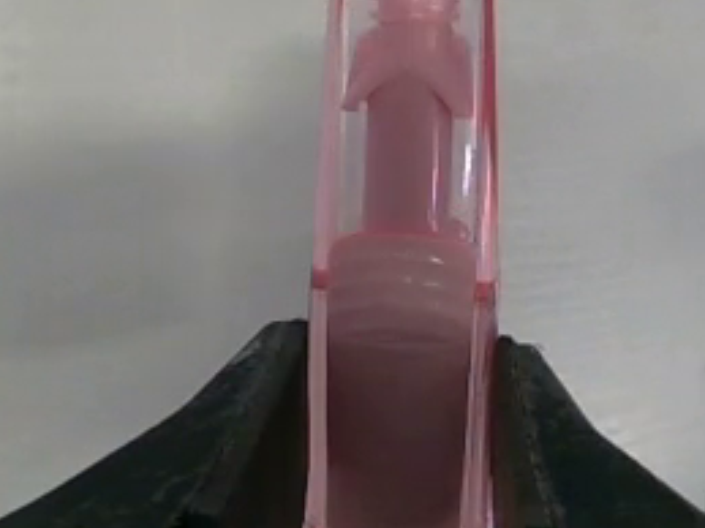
Q: What's the as-the-crow-flies distance from the spot at (x=477, y=415) to the spot at (x=690, y=121)? In centimeters, please. Roughly is fine. Digits only.
A: 13
Q: Who is nearer to the camera, the spot at (x=690, y=121) or the spot at (x=564, y=488)?
A: spot at (x=564, y=488)
Q: 19 cm — is the spot at (x=477, y=415) closer than that to the camera?
A: yes
Q: From the camera's point of view, which is nearer: the spot at (x=572, y=104) or the spot at (x=181, y=417)?
A: spot at (x=181, y=417)
Q: Would the spot at (x=257, y=61) be more than 40 cm from the camera in this shot?
A: no
Q: Compute the depth of the spot at (x=398, y=17) in camera coordinates. In centimeters, please. Roughly is fine. Digits only.
A: 12
